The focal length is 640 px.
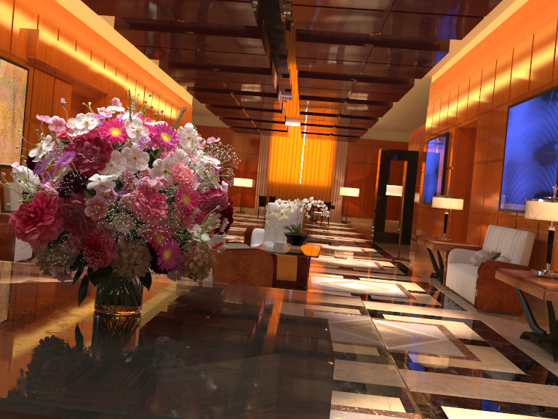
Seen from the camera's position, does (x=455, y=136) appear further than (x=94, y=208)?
Yes

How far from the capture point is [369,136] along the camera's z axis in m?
28.7

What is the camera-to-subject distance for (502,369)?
4.77 metres

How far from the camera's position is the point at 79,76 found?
10922 millimetres

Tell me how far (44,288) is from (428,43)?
25.8 ft

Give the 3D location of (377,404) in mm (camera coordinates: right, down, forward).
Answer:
(198, 390, 1313)

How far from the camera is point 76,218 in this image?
1.70m

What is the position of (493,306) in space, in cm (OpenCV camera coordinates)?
(235, 106, 720)

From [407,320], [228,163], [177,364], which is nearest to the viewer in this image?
[177,364]

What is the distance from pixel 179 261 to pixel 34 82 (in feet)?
28.3

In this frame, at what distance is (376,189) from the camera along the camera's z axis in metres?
17.5

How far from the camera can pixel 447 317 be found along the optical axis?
266 inches

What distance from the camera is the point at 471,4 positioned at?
6.85 metres

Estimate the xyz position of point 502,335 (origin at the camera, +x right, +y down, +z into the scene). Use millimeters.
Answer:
(2057, 1159, 6056)

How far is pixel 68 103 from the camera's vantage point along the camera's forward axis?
10.9 metres

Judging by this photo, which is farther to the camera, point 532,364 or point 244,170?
point 244,170

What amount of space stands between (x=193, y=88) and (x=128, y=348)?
13950 mm

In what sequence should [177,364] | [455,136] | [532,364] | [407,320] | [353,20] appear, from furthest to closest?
[455,136], [353,20], [407,320], [532,364], [177,364]

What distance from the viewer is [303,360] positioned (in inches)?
62.7

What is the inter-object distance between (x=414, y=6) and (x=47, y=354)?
6.49m

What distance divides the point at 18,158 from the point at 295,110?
15.8 m

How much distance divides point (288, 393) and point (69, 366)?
1.53ft
